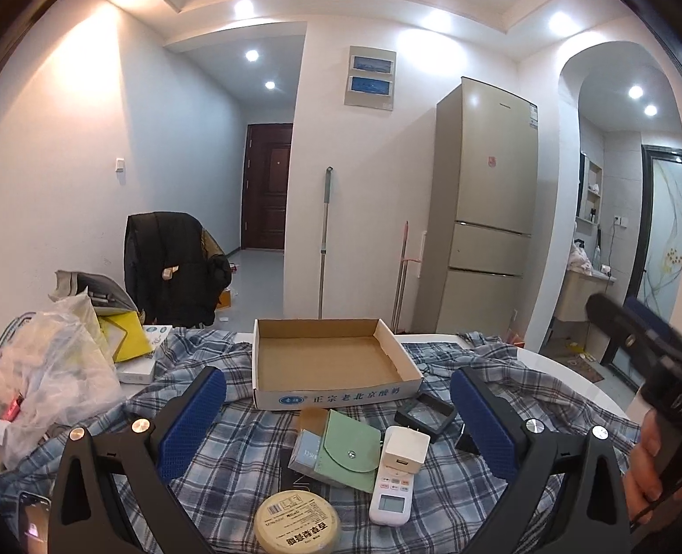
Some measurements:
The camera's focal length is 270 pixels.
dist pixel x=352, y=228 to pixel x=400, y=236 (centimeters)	32.3
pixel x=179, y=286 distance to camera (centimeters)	126.3
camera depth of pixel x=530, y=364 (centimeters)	46.3
